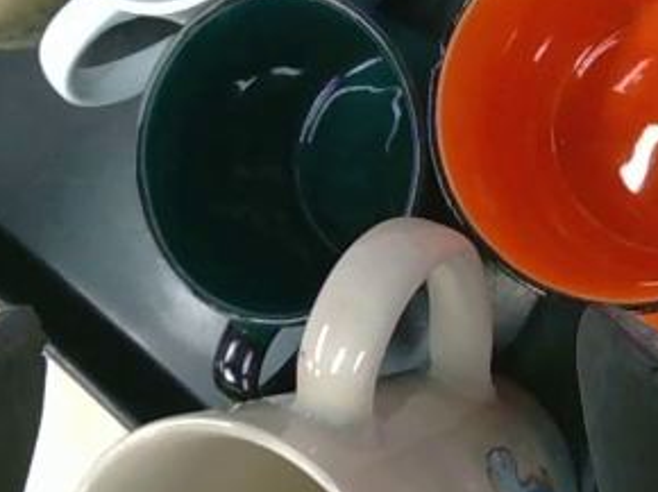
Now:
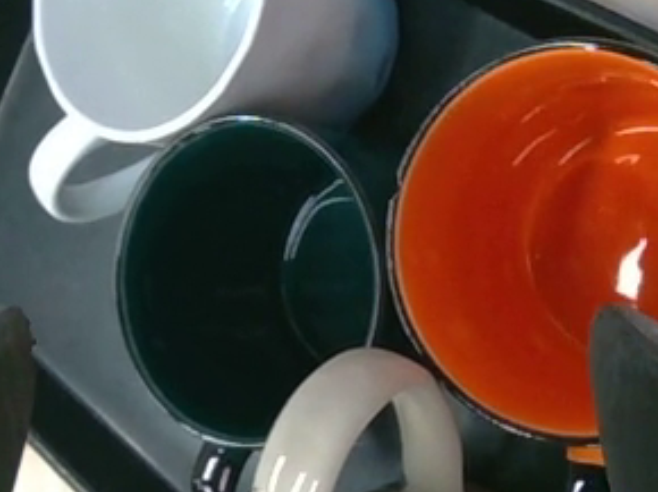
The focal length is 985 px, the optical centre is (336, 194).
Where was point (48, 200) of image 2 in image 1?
[60, 82]
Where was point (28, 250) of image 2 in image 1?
[24, 145]
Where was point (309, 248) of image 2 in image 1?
[326, 132]
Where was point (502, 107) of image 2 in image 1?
out of view
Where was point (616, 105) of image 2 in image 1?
out of view
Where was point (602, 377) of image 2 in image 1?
on the gripper
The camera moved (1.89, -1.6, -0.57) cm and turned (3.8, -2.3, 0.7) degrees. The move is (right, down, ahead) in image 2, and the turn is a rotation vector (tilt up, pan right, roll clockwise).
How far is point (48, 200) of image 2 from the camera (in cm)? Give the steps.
In image 1: (60, 82)
Lens distortion: small
Without the rotation = (60, 82) rotated by (-3.8, 2.3, -0.7) degrees = (103, 152)
Shift in x = 103 - 48 = 55 px
Pixels from centre = 103 - 336 = -233 px
Depth = (focal length · move right - pixels from centre · move ahead) / shift = (985 · 1.89 - (-233) · (-0.57)) / 55 = (1861.65 - 132.81) / 55 = 1728.84 / 55 = 31.4 cm
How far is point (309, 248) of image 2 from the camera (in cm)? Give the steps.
In image 1: (326, 132)
Lens distortion: small
Without the rotation = (326, 132) rotated by (-3.8, 2.3, -0.7) degrees = (365, 197)
Shift in x = 365 - 309 = 56 px
Pixels from centre = 365 - 336 = 29 px
Depth = (focal length · move right - pixels from centre · move ahead) / shift = (985 · 1.89 - 29 · (-0.57)) / 56 = (1861.65 - (-16.53)) / 56 = 1878.18 / 56 = 33.5 cm
